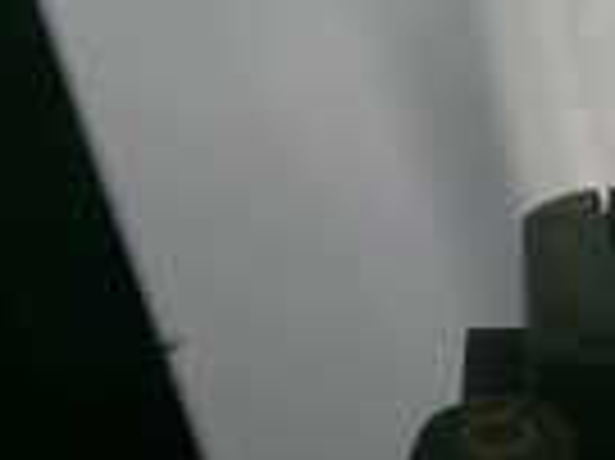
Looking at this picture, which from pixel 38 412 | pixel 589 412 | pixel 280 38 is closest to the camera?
pixel 589 412

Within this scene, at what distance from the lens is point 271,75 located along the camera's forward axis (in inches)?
8.80

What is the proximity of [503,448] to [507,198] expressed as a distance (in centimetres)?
13.4

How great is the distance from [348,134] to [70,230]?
0.12 meters

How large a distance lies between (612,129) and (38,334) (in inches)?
7.10

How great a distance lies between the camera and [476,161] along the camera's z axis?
20.4cm

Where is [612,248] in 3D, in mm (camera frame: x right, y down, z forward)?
(35, 2, 110)

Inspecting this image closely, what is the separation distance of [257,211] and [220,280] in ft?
0.05

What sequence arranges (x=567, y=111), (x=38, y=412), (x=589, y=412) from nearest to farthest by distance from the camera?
(x=589, y=412)
(x=567, y=111)
(x=38, y=412)

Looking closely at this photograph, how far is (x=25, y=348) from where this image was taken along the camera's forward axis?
30.2 cm

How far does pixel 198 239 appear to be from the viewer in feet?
0.72

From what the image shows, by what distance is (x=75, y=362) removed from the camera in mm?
299

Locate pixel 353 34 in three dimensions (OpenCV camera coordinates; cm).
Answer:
(1.1, -4.3, 21.9)

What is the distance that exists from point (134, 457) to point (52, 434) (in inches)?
0.92

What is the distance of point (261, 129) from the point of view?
221 mm

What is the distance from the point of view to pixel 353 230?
0.688 feet

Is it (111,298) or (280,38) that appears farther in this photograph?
(111,298)

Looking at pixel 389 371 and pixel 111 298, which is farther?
pixel 111 298

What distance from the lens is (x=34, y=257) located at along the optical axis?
1.010 ft

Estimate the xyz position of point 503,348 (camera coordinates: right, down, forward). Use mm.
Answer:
(18, 11, 91)

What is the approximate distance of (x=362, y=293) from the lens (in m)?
0.21

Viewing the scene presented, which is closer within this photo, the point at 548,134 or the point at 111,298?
the point at 548,134

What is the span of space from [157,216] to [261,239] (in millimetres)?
25
